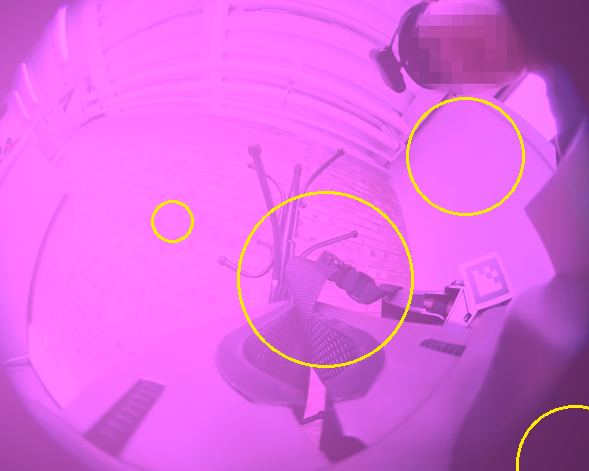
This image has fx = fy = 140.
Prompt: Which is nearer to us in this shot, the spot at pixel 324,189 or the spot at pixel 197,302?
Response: spot at pixel 197,302

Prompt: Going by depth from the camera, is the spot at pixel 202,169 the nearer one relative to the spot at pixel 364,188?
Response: yep

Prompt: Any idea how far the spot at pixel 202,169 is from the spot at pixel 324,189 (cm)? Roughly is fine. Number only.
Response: 71

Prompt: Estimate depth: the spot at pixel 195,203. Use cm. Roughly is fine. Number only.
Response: 56

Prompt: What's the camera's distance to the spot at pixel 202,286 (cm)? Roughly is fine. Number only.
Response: 44

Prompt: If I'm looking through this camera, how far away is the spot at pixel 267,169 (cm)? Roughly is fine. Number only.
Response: 75

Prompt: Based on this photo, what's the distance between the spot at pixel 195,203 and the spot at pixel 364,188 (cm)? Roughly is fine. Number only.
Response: 108

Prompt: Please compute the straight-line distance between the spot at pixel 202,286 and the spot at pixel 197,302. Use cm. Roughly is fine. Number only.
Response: 6

